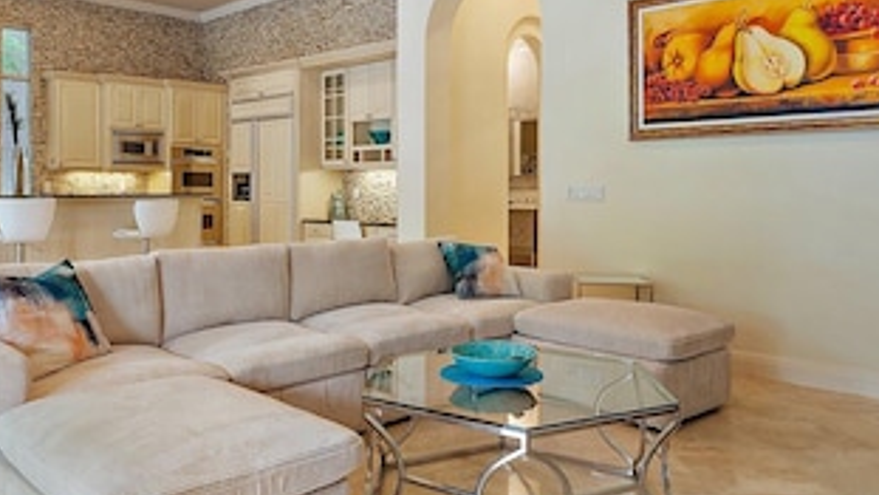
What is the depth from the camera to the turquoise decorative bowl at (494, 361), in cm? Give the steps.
Edges: (452, 359), (537, 359)
True span across the line of sight ≈ 28.5 cm
Span in the image = 537 - 452 = 85 px
Focal length ≈ 770 px
Depth = focal length * true span / span in the image = 770 * 28.5 / 85 = 258.2 cm
